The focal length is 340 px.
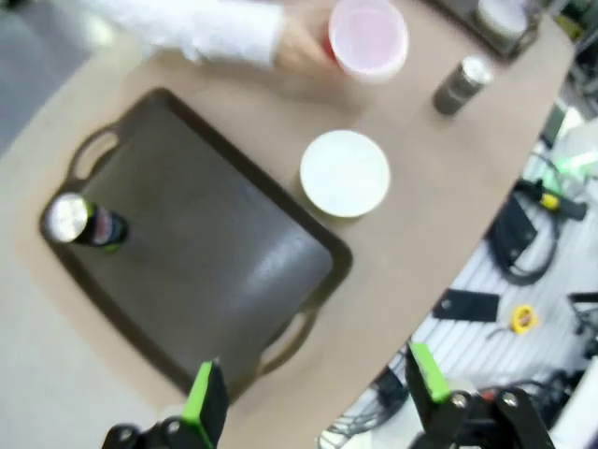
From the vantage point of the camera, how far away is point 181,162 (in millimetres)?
438

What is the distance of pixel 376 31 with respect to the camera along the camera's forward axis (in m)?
0.38

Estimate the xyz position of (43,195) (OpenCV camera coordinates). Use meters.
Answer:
(-0.370, -0.055, 0.408)

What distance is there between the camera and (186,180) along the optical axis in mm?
435

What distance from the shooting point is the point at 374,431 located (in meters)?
0.50

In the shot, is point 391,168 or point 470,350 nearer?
point 391,168

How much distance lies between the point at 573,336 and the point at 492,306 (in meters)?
0.27

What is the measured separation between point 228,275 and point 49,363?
1.033 feet

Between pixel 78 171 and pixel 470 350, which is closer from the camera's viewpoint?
pixel 78 171

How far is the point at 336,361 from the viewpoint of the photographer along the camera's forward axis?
43.3 centimetres

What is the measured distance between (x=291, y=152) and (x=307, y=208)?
8.3 centimetres

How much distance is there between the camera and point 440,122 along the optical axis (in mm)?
475

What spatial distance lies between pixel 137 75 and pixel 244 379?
473 millimetres

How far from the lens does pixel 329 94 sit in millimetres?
478

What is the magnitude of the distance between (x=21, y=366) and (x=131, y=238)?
0.29m

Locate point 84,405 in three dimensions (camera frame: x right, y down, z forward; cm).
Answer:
(-30.5, 25.5, 38.7)

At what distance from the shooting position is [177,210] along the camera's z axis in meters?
0.43

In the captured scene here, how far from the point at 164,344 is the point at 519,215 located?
27.56 inches

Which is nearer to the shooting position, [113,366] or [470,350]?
[113,366]

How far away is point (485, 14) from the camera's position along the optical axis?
0.51 metres

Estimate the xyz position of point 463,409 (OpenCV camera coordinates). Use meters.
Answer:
(0.051, 0.052, 0.081)
